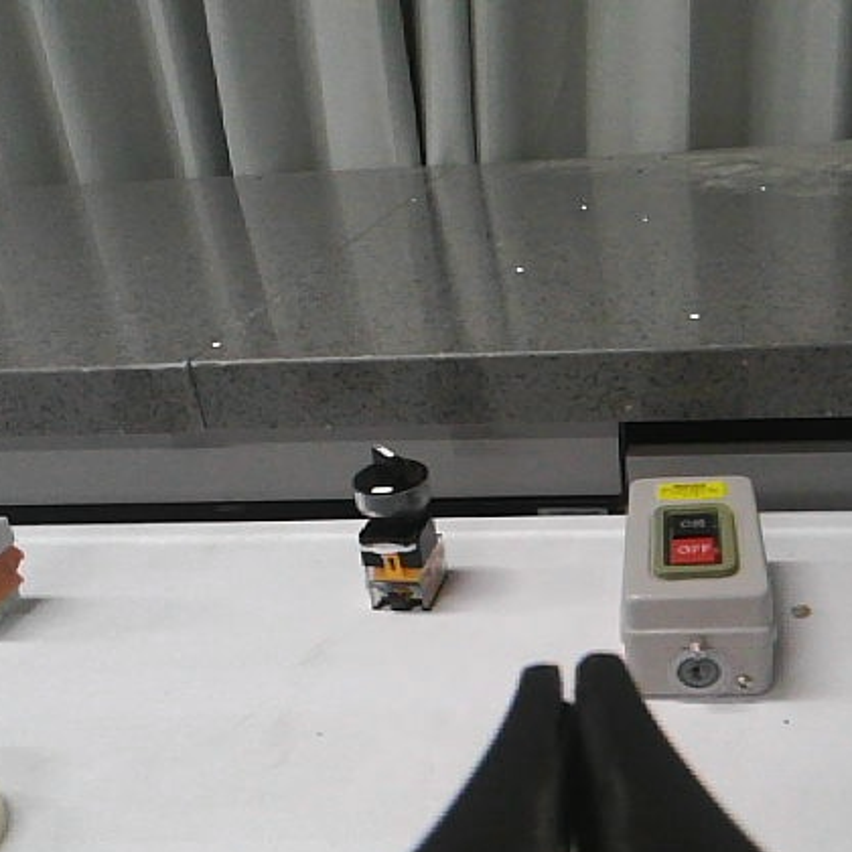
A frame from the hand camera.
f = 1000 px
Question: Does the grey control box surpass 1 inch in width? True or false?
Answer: True.

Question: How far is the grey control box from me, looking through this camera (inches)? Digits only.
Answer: 15.0

